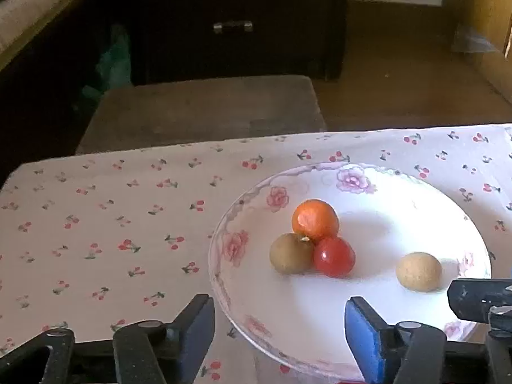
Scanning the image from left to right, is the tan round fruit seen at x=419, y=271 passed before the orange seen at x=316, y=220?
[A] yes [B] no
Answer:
B
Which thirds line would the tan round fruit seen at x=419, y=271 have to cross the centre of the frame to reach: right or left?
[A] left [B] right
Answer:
A
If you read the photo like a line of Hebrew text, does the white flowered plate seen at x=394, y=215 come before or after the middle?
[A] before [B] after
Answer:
A
